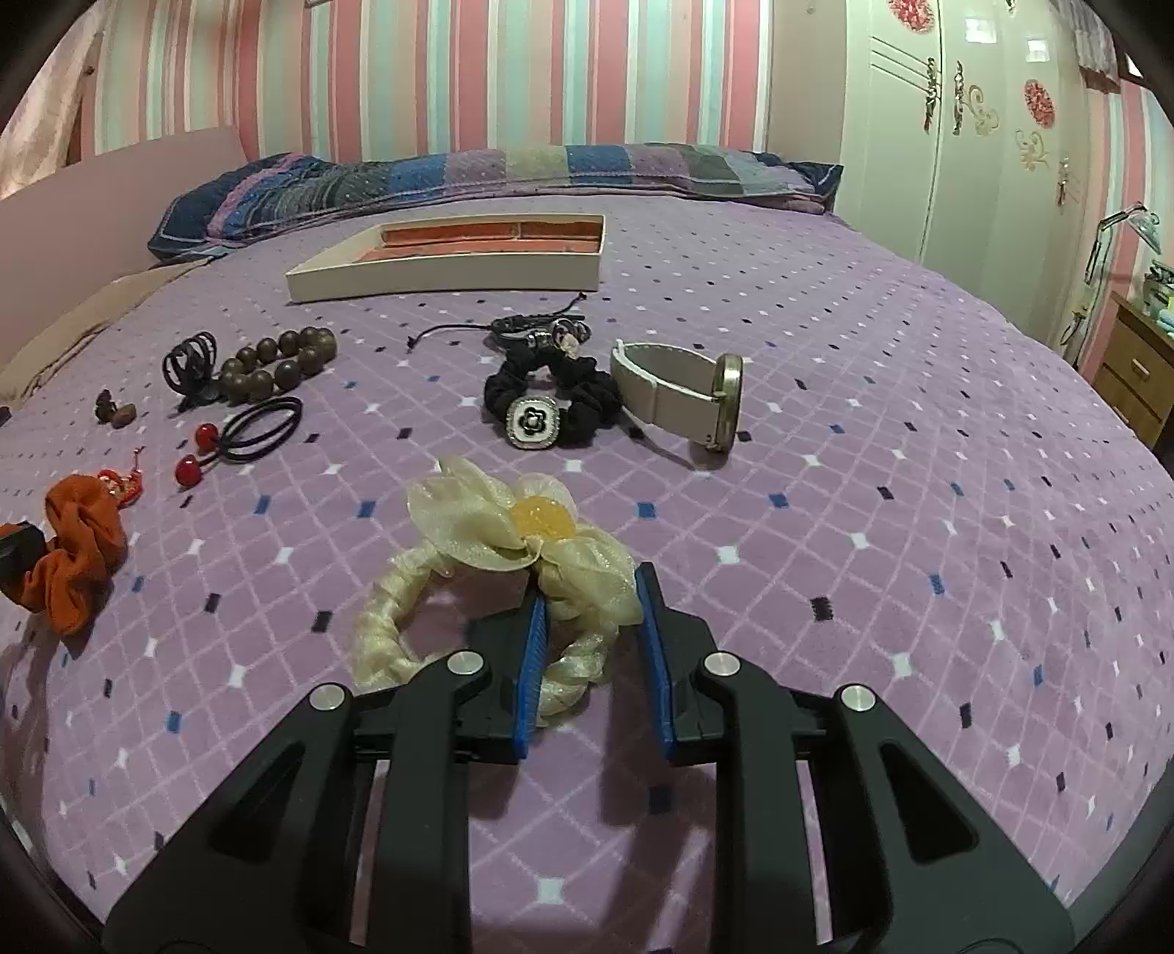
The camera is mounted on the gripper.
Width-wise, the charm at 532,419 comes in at 2.3 cm.
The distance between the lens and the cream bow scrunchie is 10.4 cm.
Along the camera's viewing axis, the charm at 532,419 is 19.0 cm out.
